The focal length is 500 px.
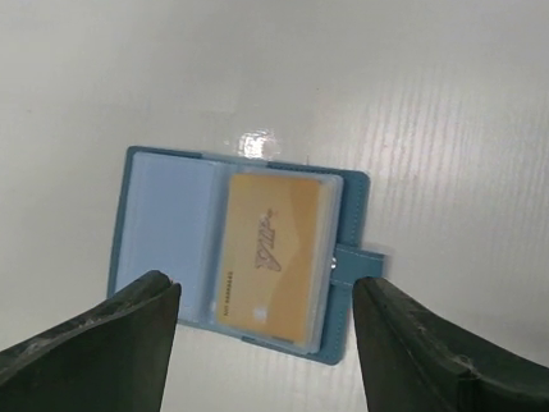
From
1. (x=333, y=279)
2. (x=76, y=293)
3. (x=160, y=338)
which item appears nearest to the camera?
(x=160, y=338)

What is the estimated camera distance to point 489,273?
0.791ft

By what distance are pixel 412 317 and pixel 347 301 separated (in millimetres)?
164

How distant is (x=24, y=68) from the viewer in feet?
1.20

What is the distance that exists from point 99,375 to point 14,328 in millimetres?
321

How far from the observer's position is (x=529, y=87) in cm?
24.0

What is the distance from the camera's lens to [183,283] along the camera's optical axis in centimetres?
29.6

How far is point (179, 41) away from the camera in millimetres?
316

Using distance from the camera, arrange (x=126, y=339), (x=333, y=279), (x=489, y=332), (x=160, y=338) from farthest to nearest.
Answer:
1. (x=333, y=279)
2. (x=489, y=332)
3. (x=160, y=338)
4. (x=126, y=339)

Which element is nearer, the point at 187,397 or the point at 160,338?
the point at 160,338

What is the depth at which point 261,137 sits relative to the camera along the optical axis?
11.45 inches

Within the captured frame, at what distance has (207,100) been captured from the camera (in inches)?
12.04

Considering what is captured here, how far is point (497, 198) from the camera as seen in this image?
24.2cm

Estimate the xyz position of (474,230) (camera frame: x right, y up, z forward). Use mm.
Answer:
(97, -12, 245)

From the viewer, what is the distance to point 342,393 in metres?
0.26

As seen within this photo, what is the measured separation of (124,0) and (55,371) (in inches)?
12.31

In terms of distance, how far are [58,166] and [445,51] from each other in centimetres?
25.9

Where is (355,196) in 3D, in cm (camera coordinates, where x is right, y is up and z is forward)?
(4.3, 0.5, 26.7)

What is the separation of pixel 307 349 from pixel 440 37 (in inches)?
6.89

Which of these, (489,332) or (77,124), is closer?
(489,332)

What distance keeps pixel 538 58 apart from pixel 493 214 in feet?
0.25

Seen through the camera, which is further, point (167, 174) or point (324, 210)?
point (167, 174)

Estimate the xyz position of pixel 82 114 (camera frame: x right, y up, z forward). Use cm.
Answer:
(-13.1, 6.2, 34.2)
